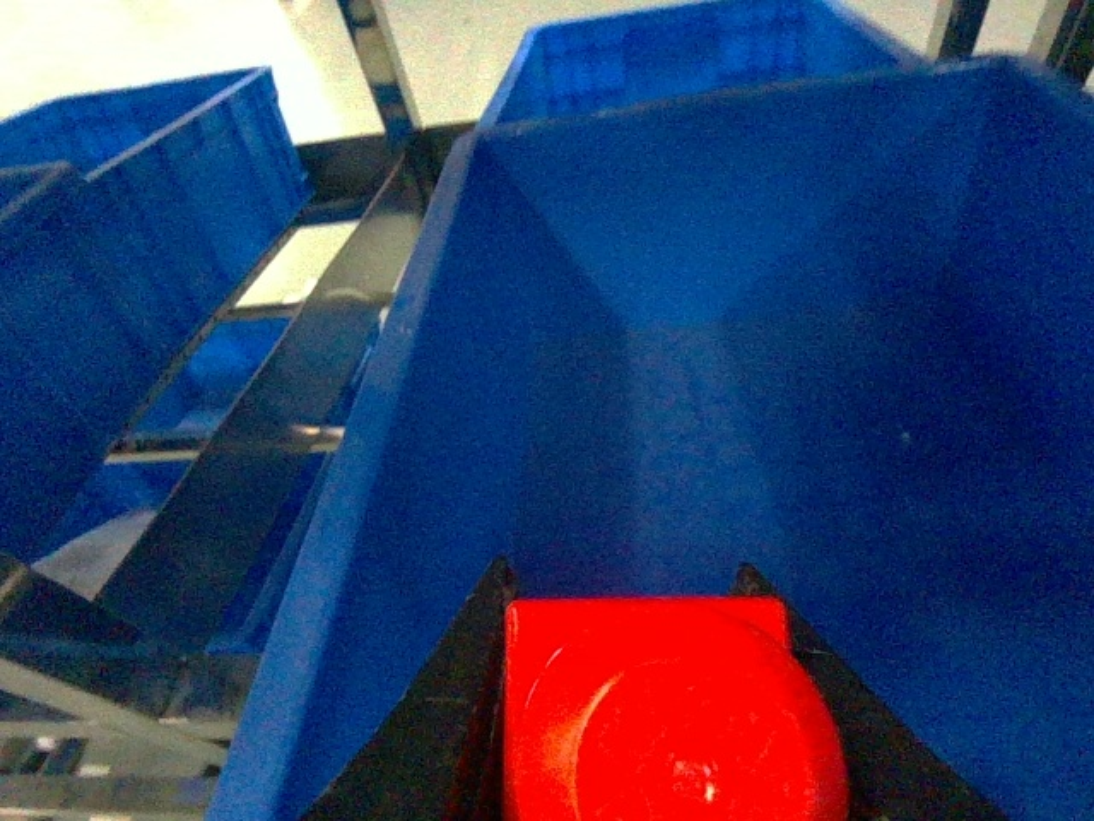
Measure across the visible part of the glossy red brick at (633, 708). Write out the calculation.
True size ≈ 3.0 cm
Edges: (505, 708), (828, 708)
Size in the image = 828 - 505 = 323 px
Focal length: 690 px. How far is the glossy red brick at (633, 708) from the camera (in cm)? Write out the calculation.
Distance = focal length × true size / size in the image = 690 × 3.0 / 323 = 6.4 cm
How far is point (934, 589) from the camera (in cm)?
34.9
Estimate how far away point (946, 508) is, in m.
0.38
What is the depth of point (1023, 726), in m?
0.30
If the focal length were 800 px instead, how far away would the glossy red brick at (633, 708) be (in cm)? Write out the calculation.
Distance = focal length × true size / size in the image = 800 × 3.0 / 323 = 7.4 cm
